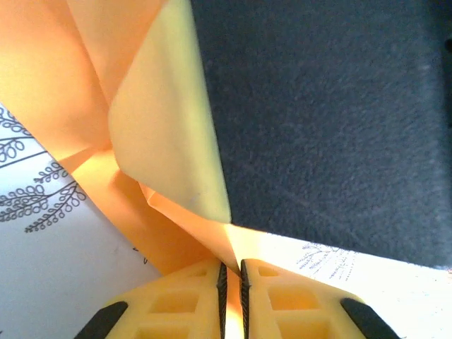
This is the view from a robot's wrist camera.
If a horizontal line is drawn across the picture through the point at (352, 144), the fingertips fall below it.
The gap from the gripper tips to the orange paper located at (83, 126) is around 2.6 inches.
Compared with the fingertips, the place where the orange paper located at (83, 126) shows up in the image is higher.
